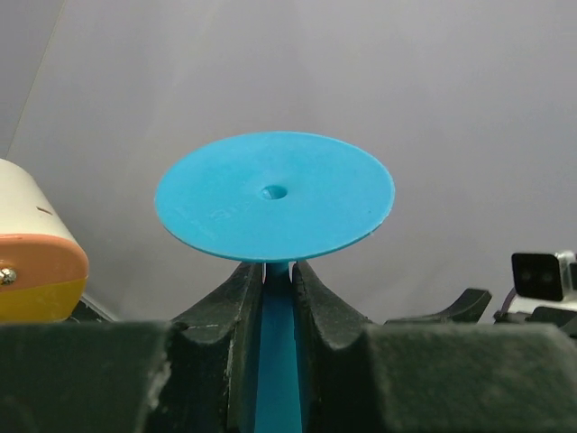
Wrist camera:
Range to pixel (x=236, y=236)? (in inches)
about 3.7 inches
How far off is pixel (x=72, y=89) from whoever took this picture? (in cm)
about 60.7 centimeters
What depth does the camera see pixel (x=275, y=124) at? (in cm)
about 52.4 centimeters
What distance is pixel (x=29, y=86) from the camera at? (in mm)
about 624 millimeters
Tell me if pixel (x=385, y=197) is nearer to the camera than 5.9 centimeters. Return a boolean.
false
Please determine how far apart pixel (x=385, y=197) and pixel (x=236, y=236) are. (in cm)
about 4.5 centimeters
